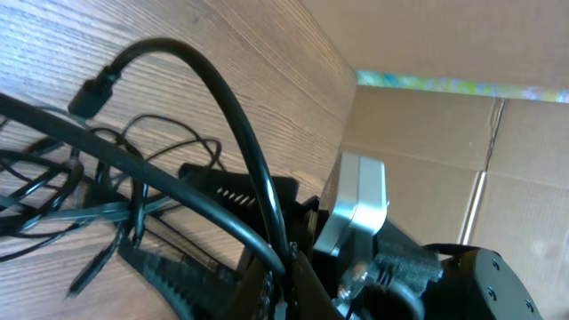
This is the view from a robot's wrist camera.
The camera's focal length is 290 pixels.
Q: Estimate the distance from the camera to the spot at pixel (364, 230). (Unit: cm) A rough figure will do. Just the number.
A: 13
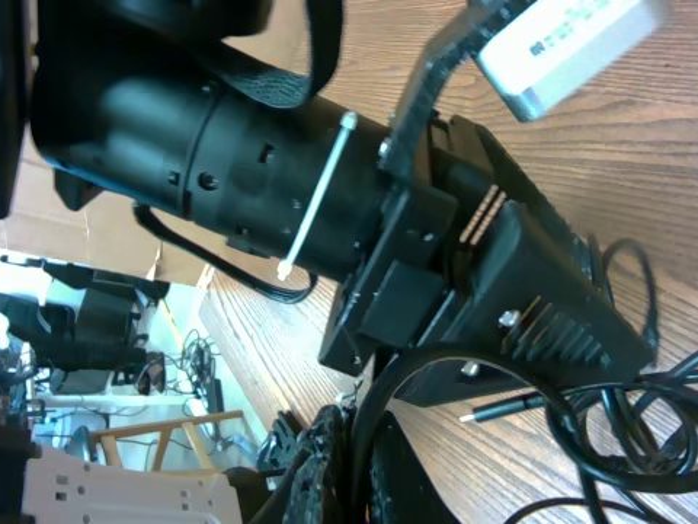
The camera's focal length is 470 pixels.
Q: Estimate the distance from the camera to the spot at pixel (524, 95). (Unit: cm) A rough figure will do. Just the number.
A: 12
